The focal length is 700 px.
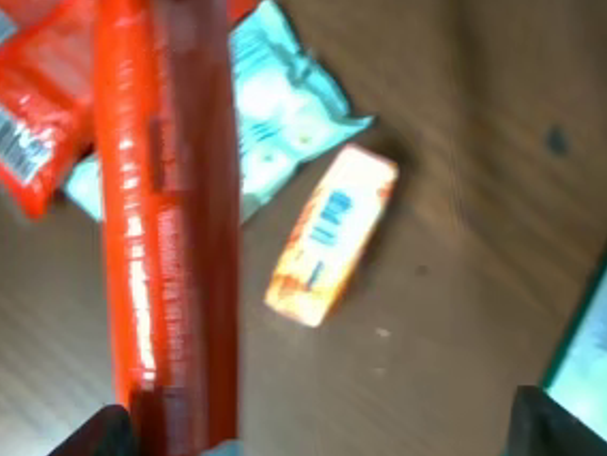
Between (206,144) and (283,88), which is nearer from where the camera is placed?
(206,144)

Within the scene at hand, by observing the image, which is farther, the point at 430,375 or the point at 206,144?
the point at 430,375

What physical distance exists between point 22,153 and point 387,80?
17.9cm

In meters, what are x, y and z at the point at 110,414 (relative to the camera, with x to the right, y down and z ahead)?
(-0.025, 0.024, 0.090)

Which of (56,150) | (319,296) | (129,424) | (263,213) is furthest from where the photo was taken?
(263,213)

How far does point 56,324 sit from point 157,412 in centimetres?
24.7

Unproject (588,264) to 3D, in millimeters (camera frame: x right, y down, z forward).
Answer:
(139, 18, 337)

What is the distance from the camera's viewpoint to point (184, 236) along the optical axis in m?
0.10

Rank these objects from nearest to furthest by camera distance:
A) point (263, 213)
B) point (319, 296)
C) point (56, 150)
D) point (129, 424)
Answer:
point (129, 424) < point (319, 296) < point (56, 150) < point (263, 213)

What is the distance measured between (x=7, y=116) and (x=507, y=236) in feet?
0.79

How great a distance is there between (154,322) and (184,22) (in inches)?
1.75

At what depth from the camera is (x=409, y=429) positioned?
1.060 feet

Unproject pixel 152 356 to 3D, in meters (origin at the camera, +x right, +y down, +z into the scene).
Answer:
(-0.022, 0.019, 0.101)

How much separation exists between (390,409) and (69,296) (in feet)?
0.53

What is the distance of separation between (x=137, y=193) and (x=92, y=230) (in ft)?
0.81

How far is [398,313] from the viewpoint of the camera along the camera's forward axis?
33.2cm

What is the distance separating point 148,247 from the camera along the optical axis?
101 millimetres

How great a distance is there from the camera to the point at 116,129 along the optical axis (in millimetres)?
101

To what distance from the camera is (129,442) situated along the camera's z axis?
0.10 m

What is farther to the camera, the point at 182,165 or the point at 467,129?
the point at 467,129

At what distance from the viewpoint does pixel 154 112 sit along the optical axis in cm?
10.0

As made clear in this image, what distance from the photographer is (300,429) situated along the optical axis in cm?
32.2

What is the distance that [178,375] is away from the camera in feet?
0.33
